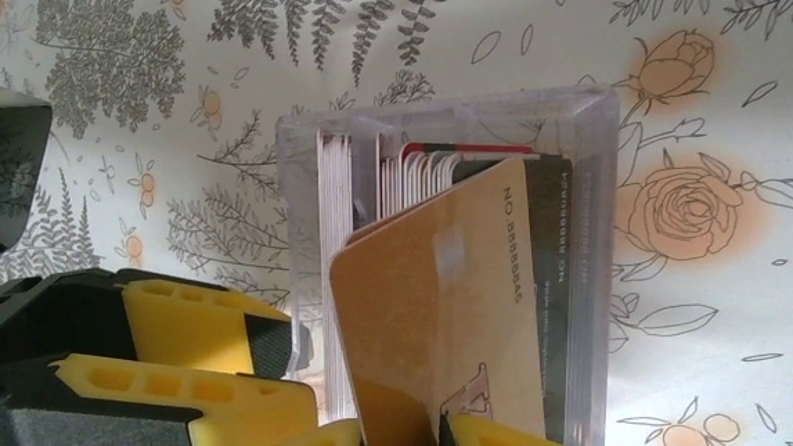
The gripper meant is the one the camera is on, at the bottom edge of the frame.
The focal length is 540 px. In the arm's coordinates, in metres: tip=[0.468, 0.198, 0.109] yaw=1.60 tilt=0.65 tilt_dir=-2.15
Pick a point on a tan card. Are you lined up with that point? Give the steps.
Tan card: at (438, 319)
Where the gripper would land if lowered straight down: (406, 441)
Error right in the picture ≈ 0.003 m
Error up in the picture ≈ 0.020 m
Picture right, in the arm's axes = (cos(yaw), sin(yaw)) = (cos(1.60), sin(1.60)) = (-0.029, 1.000)
Picture up, in the arm's axes = (-sin(yaw), cos(yaw)) = (-1.000, -0.029)
Move = error right × picture right + error up × picture up = 0.003 × (-0.029, 1.000) + 0.020 × (-1.000, -0.029) = (-0.020, 0.002) m
Target = tip + move = (0.468, 0.198) + (-0.020, 0.002) = (0.448, 0.200) m
Length of the move = √((-0.020)² + 0.002²) = 0.02010 m
Lined up (within 0.02 m)? 0.02010 ≥ 0.02, so no
